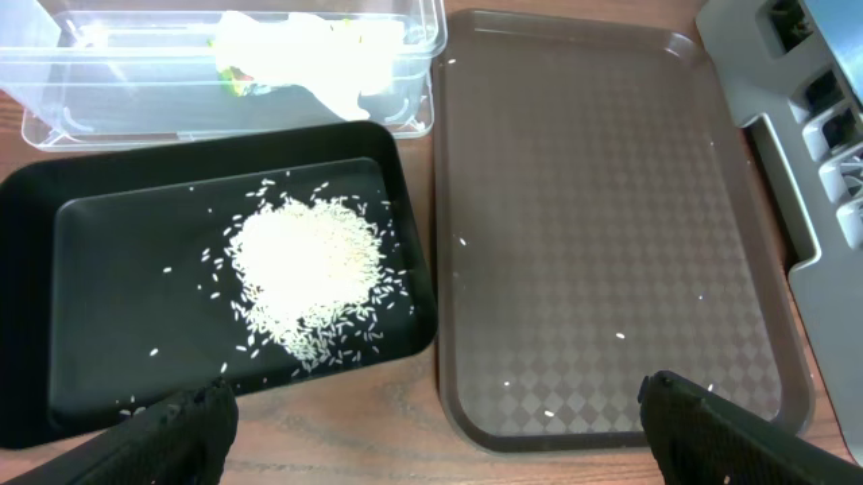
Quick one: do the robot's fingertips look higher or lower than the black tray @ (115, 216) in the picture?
The robot's fingertips are lower in the picture.
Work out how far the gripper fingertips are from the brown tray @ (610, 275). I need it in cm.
Distance is 31.2 centimeters.
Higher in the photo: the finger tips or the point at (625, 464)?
The finger tips are higher in the photo.
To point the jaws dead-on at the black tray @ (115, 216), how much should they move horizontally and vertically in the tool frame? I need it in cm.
Shift 24.4 centimeters left and 5.5 centimeters down.
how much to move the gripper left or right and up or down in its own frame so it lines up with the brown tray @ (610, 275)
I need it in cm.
Shift 14.9 centimeters right and 11.5 centimeters down.
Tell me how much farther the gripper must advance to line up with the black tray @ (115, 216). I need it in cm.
The black tray @ (115, 216) is 23.6 centimeters ahead.
